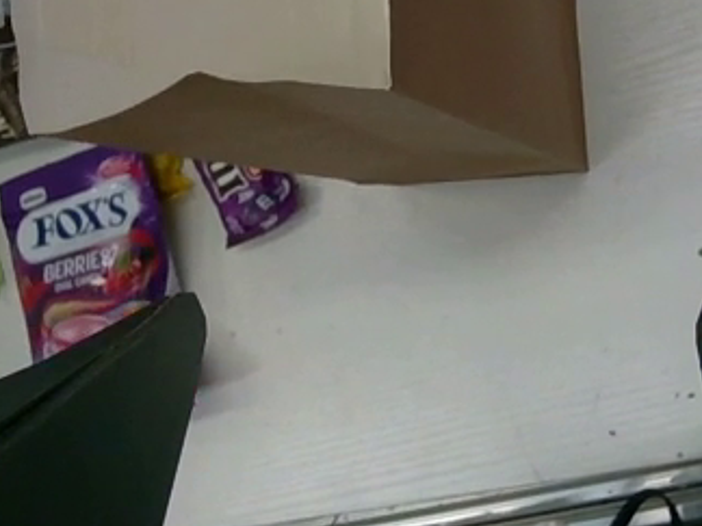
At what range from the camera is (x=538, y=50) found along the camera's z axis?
34.4cm

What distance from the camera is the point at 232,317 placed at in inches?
20.96

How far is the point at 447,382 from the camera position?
1.569 feet

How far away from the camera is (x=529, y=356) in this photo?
458mm

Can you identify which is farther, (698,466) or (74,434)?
(698,466)

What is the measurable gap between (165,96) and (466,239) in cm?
26.9

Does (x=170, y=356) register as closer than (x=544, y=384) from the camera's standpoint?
Yes

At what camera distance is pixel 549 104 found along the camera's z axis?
1.174ft

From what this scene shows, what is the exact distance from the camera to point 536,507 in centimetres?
45.8

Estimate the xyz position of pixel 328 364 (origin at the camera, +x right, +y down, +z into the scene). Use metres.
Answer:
(-0.012, 0.058, 0.508)

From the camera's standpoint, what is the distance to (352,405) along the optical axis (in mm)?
503

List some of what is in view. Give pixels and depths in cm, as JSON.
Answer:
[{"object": "metal rail", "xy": [458, 514], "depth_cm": 47.5}]

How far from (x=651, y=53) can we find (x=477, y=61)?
0.679ft

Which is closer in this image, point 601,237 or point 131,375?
point 131,375

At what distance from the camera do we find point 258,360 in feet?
1.727

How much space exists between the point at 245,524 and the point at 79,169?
239 millimetres

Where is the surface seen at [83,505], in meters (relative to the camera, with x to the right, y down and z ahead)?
(-0.031, 0.029, 0.108)

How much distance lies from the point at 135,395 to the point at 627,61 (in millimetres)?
372
